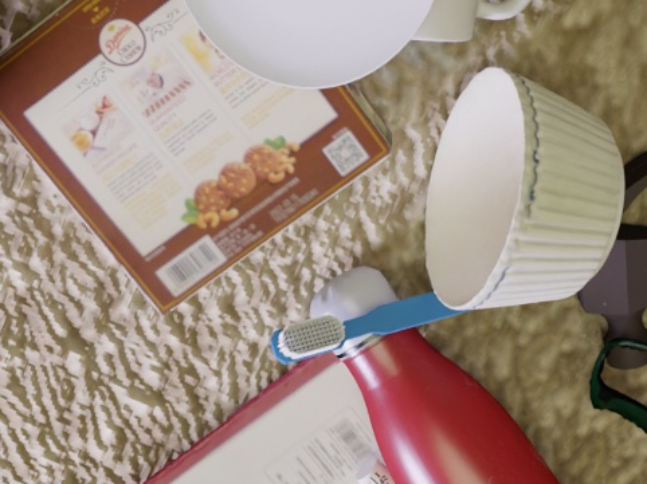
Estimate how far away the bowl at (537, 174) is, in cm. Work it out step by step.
Edges: (502, 68), (502, 307)
True span ≈ 11.4 cm
Span in the image = 307 − 68 = 239 px
Focal length ≈ 1230 px
Distance from the camera = focal length × true span ÷ span in the image = 1230 × 11.4 ÷ 239 = 58.7 cm
